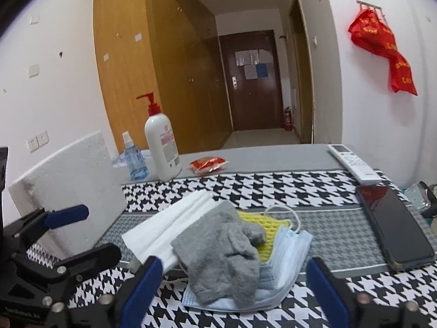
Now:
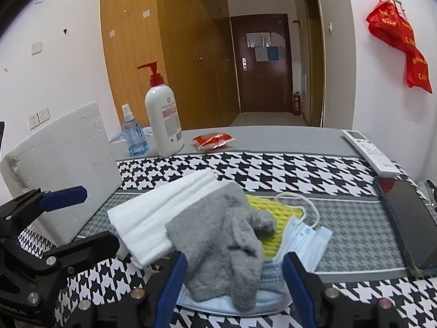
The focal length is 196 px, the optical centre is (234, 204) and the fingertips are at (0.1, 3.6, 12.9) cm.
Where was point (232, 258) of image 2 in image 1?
[231, 263]
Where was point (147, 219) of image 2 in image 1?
[157, 239]
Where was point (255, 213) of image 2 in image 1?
[247, 226]
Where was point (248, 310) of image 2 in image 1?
[247, 306]
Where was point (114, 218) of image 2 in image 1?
[129, 241]
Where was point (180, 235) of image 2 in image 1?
[182, 246]
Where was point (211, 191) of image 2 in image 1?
[208, 210]
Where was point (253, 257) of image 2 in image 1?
[251, 260]
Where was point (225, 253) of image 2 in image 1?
[223, 260]
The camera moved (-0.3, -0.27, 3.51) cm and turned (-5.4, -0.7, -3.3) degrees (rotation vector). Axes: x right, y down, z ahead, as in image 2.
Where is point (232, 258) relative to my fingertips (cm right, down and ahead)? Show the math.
In image 1: (231, 263)
Lens distortion: too large to triangulate
Depth ≈ 12.9 cm
Right of the camera = (x - centre x) * depth / focal length = (232 - 234) * 12.9 / 196 = -0.1 cm
Down from the camera = (y - centre y) * depth / focal length = (258 - 204) * 12.9 / 196 = 3.6 cm
Offset = (right, down, depth) - fingertips = (-0.1, 3.6, 12.9) - (0.1, 3.6, 12.9) = (-0.2, 0.0, 0.0) cm
Would closing now pinch that exact spot? yes
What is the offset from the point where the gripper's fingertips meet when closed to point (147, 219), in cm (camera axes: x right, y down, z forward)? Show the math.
In image 1: (157, 239)
Lens distortion: too large to triangulate
Depth ≈ 15.1 cm
Right of the camera ≈ -7.2 cm
Down from the camera ≈ 1.3 cm
Offset = (right, down, depth) - fingertips = (-7.2, 1.3, 15.1) - (0.1, 3.6, 12.9) = (-7.3, -2.3, 2.2) cm
Would closing now pinch that exact spot? no
